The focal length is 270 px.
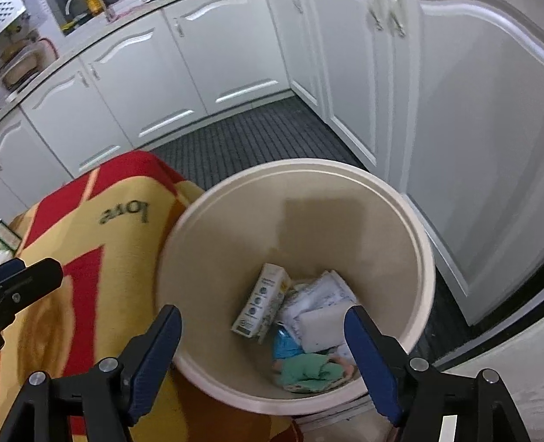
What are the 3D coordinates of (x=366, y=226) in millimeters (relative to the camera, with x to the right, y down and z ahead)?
(111, 5, 304)

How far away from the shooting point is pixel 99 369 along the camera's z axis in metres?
0.061

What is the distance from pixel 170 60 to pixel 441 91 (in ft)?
3.843

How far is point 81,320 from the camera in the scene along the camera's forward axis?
0.155 m

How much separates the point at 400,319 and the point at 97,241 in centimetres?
29.7

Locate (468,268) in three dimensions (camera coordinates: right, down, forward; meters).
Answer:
(0.405, 0.088, 0.439)

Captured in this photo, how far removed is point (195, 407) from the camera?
183 mm

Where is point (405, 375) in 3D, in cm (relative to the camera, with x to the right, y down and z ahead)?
(4.2, 4.6, 6.5)

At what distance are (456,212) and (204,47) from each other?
121.6 centimetres

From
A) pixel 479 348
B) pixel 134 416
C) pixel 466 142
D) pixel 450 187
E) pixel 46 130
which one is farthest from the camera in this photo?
pixel 46 130

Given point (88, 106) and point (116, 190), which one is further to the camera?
point (88, 106)

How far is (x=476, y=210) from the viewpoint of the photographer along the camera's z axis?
0.378 m

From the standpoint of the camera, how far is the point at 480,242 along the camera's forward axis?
0.385 metres

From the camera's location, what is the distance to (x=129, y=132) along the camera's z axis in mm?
1262

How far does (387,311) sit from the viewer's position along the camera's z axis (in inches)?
11.95

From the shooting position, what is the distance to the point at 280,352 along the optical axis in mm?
387

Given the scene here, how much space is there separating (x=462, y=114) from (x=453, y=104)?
0.023 meters

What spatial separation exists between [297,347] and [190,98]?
127.9 cm

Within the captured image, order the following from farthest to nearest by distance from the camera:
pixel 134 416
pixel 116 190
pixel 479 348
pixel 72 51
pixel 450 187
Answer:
pixel 72 51
pixel 450 187
pixel 479 348
pixel 116 190
pixel 134 416

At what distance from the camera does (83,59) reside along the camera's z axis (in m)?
0.874

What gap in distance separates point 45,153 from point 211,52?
104.8cm

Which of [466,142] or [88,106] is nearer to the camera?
[466,142]
